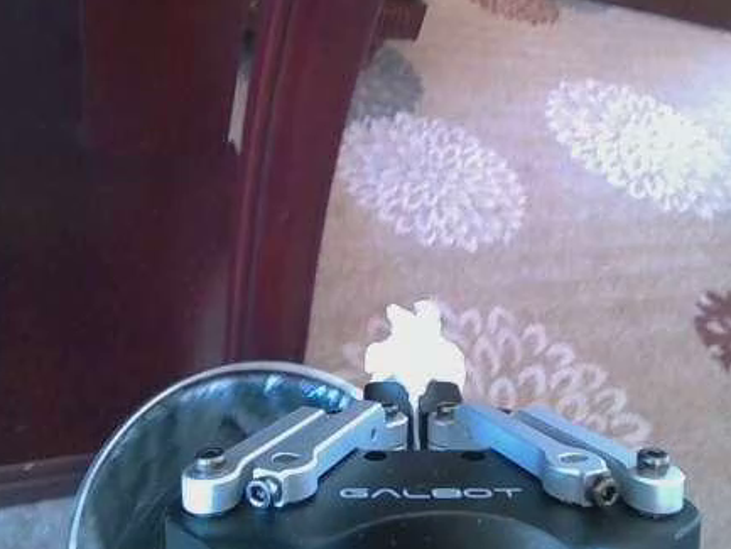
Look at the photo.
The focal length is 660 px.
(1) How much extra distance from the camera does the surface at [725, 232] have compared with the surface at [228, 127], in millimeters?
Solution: about 327 millimeters
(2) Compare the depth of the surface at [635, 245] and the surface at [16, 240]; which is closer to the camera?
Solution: the surface at [16, 240]
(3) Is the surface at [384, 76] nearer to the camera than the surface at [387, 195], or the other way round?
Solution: the surface at [387, 195]
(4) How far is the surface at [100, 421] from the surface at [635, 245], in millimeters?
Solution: about 872 millimeters
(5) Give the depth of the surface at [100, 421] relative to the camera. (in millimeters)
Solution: about 613 millimeters
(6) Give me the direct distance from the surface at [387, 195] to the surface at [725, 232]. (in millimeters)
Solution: about 655 millimeters
